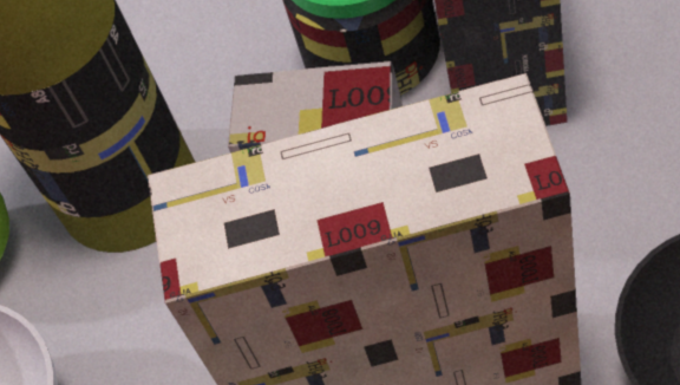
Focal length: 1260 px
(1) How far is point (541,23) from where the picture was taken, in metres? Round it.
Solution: 0.66 metres
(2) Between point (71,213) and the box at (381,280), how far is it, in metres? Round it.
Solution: 0.28 metres
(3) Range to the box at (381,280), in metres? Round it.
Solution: 0.49 metres
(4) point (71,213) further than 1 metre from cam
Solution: No
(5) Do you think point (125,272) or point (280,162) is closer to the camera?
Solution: Point (280,162)
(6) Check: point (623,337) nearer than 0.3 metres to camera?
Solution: No
